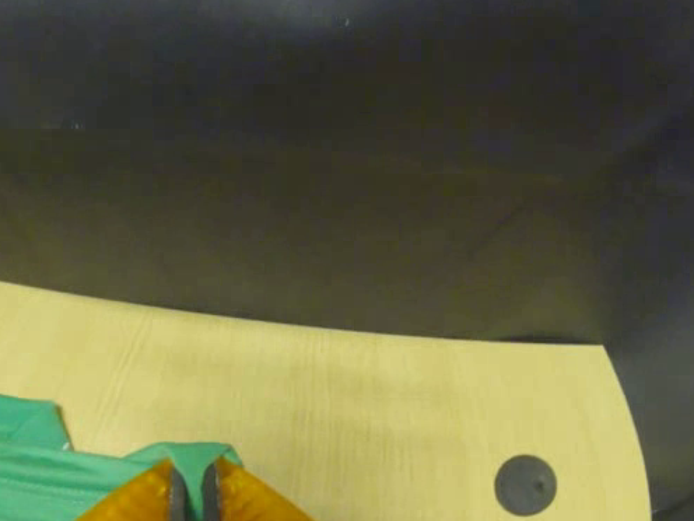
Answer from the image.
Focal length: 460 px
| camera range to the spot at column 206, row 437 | 24.0 centimeters |
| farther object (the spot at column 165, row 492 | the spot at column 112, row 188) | the spot at column 112, row 188 |
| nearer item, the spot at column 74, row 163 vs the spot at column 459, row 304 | the spot at column 74, row 163 |
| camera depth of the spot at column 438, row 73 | 18.3 centimeters |
